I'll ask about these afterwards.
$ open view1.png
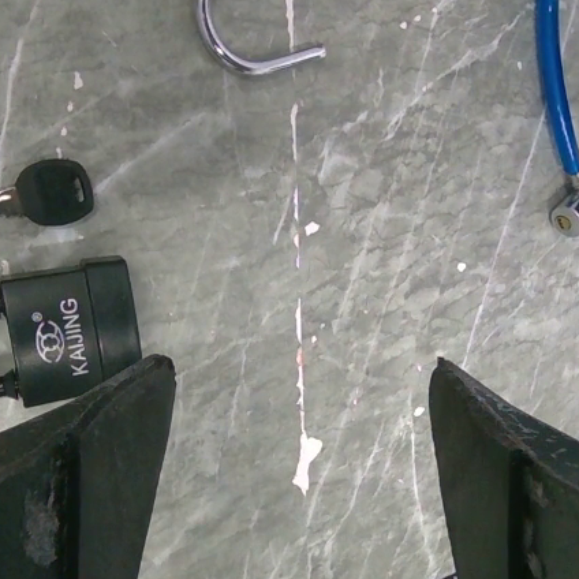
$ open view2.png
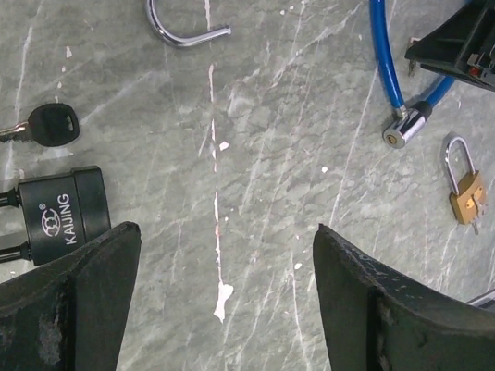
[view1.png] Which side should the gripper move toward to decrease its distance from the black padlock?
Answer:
left
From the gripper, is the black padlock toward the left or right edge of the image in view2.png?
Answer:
left
